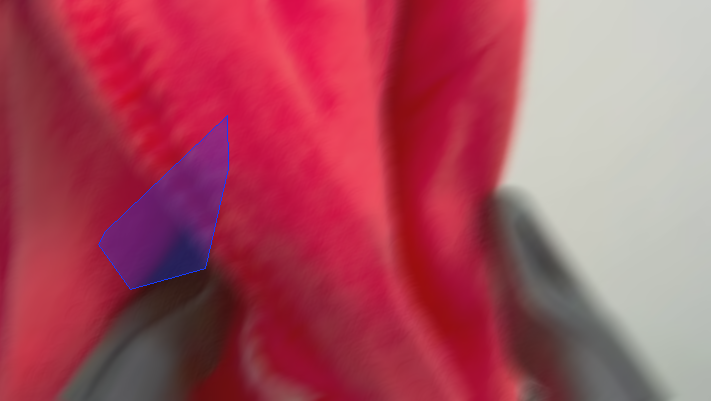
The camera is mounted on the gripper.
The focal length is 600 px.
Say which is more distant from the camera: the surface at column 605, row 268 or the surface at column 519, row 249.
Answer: The surface at column 605, row 268
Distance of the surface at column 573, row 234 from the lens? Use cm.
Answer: 65.2 cm
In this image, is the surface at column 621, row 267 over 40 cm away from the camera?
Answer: Yes
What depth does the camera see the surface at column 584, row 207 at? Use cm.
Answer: 63.4 cm
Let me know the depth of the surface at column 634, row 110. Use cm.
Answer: 57.5 cm
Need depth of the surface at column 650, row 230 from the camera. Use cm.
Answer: 61.4 cm
